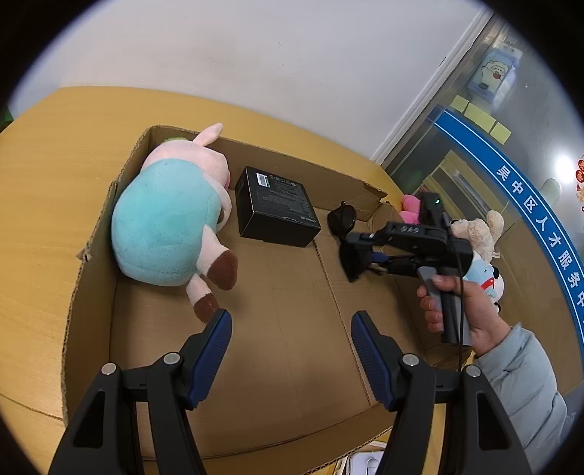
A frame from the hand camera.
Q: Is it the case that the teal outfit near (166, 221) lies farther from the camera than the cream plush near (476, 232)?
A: no
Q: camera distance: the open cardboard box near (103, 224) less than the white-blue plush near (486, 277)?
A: yes
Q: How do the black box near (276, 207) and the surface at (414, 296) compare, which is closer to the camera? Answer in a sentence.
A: The black box near (276, 207) is closer to the camera.
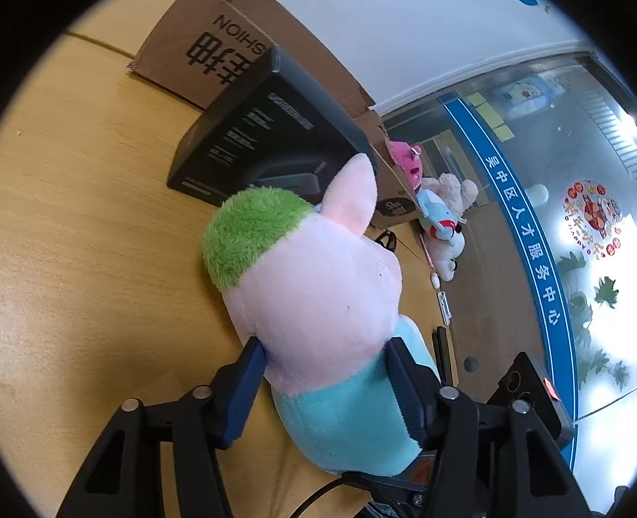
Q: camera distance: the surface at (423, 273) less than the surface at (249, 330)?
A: no
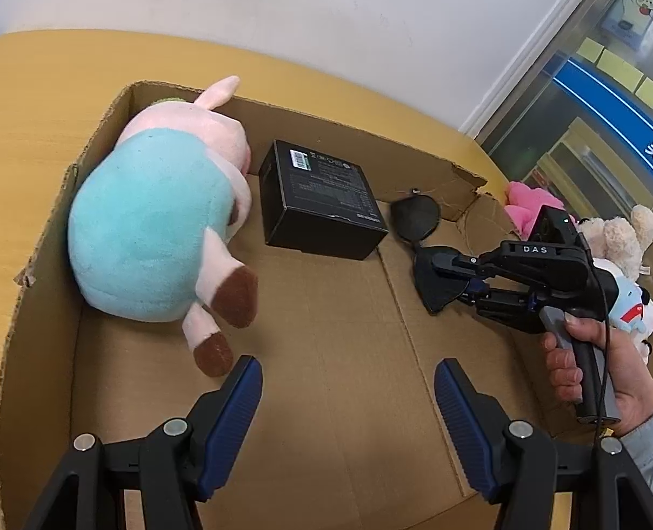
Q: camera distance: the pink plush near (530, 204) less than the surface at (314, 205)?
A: no
